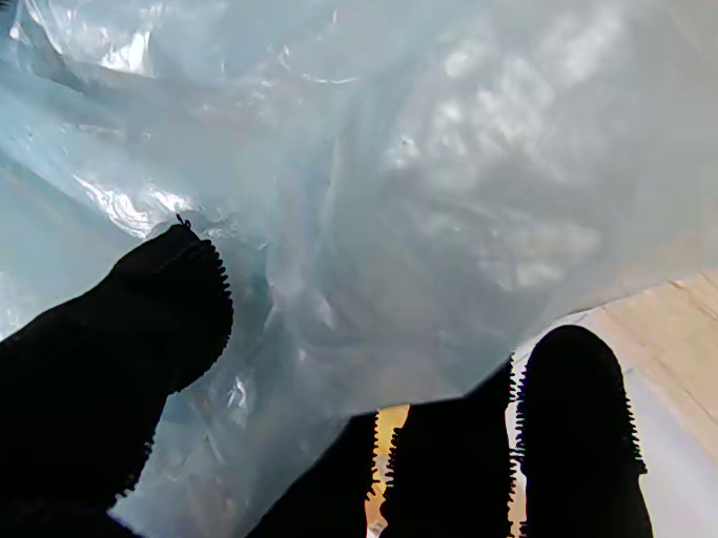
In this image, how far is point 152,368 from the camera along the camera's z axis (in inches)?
2.99

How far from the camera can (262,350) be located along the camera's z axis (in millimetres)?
115

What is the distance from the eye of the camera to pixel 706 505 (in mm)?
408

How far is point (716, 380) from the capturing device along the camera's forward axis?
1.057 ft

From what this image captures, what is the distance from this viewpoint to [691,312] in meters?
0.303

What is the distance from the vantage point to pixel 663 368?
37.8 cm

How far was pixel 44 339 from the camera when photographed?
6.7cm

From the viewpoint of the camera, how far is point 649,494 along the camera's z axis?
417 mm
